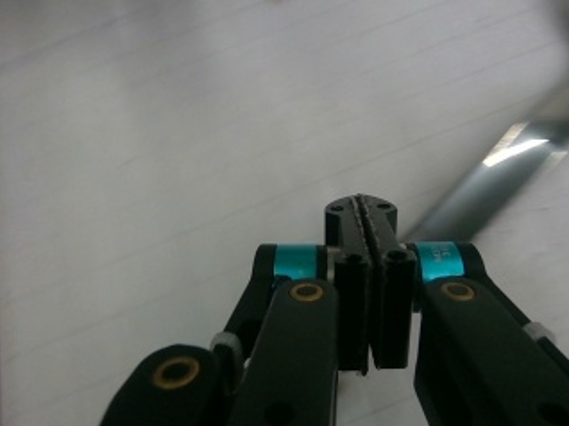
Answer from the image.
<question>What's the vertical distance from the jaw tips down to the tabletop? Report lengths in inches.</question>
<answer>0.9 inches</answer>
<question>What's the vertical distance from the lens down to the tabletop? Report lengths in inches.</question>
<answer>5.2 inches</answer>
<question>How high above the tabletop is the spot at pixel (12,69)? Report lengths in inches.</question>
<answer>0.0 inches</answer>
